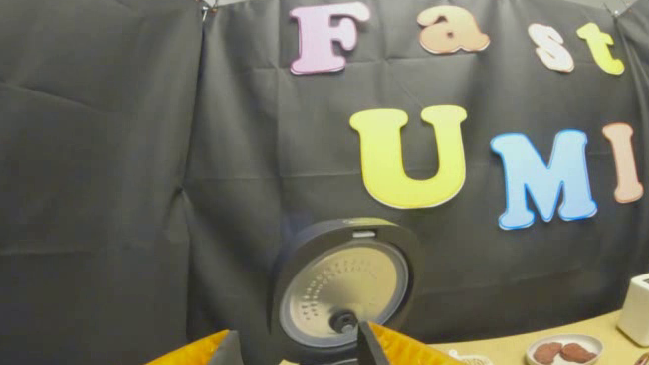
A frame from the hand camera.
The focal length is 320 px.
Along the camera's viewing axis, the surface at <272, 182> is ninety-six centimetres out.
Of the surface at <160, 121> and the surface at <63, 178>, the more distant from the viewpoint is the surface at <160, 121>.
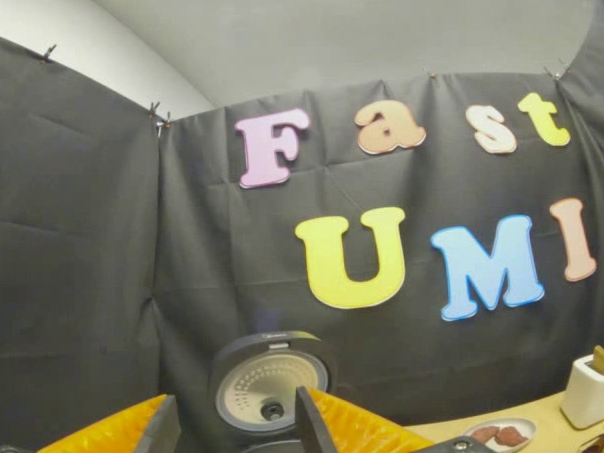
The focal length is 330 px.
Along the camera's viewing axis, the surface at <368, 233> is one hundred three centimetres out.
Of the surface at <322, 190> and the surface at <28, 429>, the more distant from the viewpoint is the surface at <322, 190>.
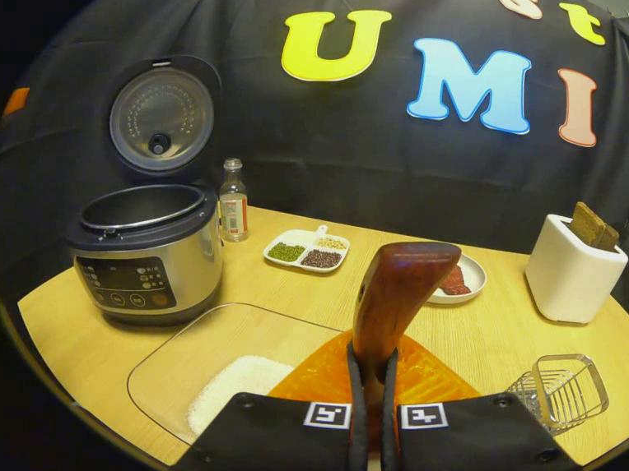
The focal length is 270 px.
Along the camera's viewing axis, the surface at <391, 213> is seventy-six centimetres out.
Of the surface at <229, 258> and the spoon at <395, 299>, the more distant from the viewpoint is the surface at <229, 258>.
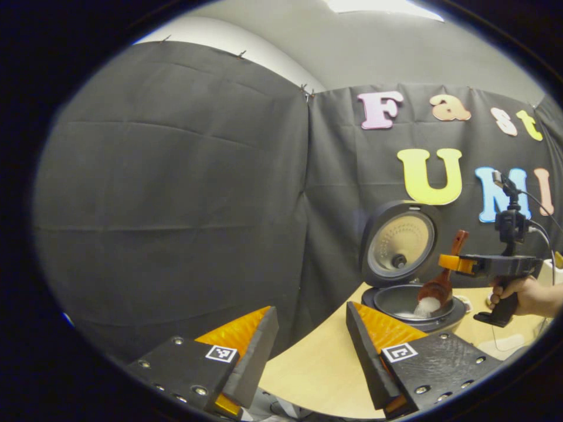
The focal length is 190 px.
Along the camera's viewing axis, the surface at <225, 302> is sixty-nine centimetres out.
